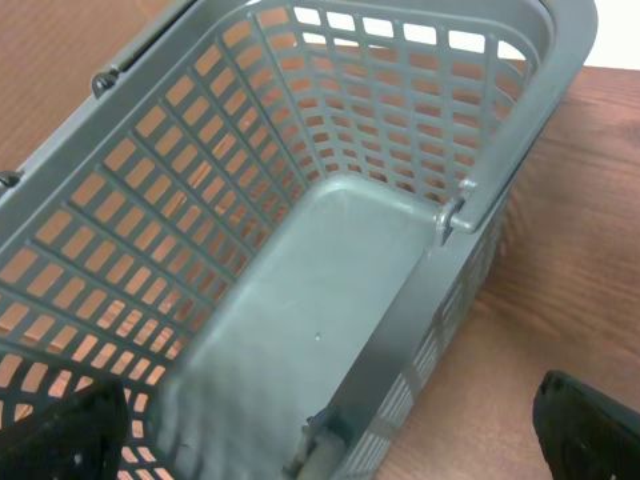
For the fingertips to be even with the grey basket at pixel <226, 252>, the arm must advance 34.0 centimetres.
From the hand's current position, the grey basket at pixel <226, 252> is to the left.
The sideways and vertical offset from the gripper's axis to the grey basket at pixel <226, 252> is 11.1 centimetres left and 14.3 centimetres down.
